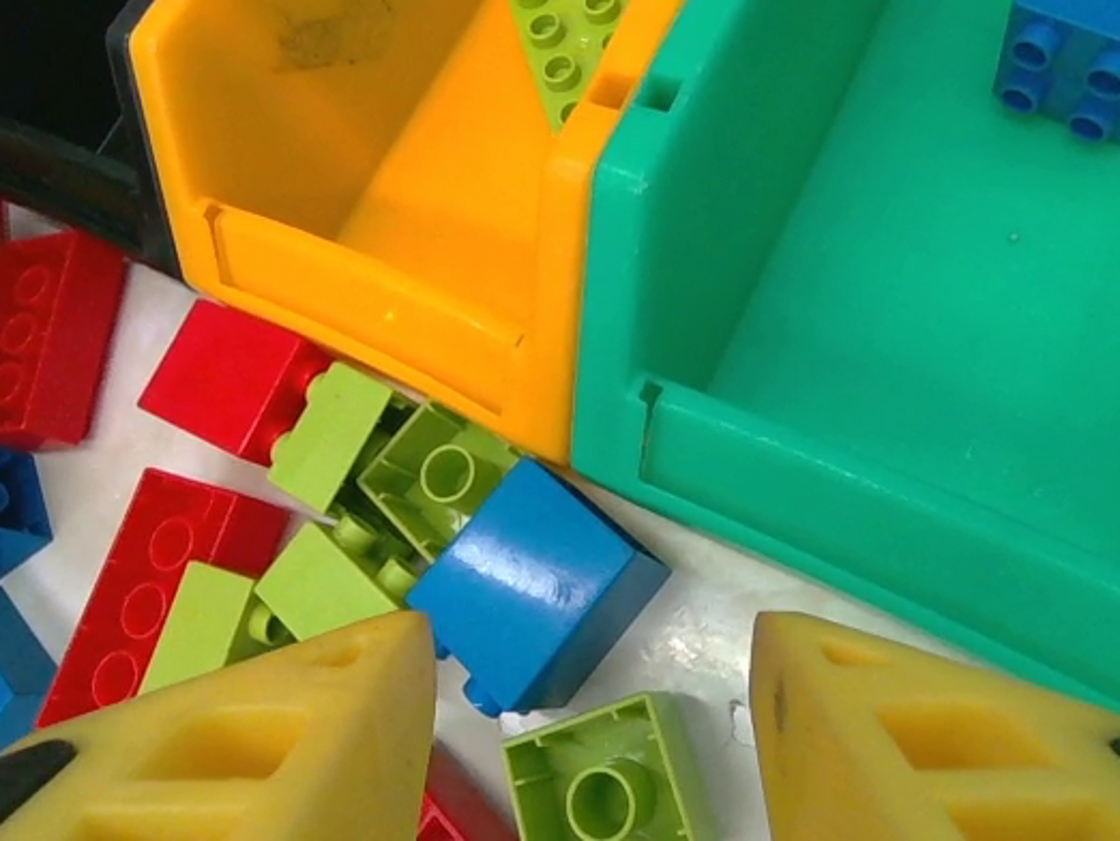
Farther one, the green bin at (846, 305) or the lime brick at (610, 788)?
green bin
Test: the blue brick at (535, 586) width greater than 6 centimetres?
no
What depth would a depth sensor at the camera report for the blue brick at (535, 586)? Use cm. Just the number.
16.4
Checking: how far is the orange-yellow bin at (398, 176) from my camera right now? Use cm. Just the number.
25.0
